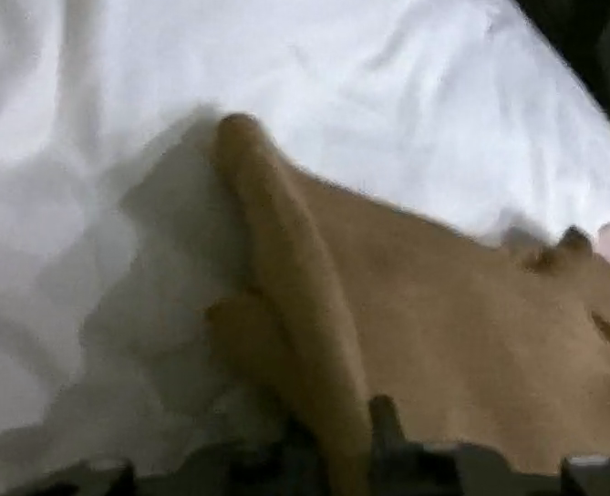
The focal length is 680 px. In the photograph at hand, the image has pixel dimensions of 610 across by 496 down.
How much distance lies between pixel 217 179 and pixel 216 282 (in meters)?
0.028

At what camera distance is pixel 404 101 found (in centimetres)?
25.8

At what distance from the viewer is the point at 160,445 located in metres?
0.149

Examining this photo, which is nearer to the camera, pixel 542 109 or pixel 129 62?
pixel 129 62

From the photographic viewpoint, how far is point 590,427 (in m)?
0.234

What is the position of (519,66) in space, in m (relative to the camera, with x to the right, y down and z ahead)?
(0.113, -0.097, 0.340)

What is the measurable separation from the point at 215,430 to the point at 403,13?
0.193 m

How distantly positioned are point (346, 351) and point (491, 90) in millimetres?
217

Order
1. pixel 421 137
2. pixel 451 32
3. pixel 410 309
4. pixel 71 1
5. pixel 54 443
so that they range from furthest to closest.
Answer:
pixel 451 32
pixel 421 137
pixel 410 309
pixel 71 1
pixel 54 443

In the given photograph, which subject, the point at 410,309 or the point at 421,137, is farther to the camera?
the point at 421,137

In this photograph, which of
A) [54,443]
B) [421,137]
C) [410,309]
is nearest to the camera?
[54,443]

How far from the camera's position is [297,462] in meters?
0.104

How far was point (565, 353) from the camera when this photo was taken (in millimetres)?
234

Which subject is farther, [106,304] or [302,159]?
[302,159]

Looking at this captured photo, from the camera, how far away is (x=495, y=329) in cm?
20.9

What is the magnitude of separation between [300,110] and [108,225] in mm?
79

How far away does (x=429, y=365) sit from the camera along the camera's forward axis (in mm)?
185

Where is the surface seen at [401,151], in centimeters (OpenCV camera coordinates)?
(3.5, -3.5, 24.7)

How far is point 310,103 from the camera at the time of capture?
0.709 ft

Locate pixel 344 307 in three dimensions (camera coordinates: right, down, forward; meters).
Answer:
(0.008, 0.013, 0.142)

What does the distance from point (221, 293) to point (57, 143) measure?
0.184ft

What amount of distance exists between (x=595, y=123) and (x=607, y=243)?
0.285 ft

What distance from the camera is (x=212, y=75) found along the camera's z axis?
0.185 meters
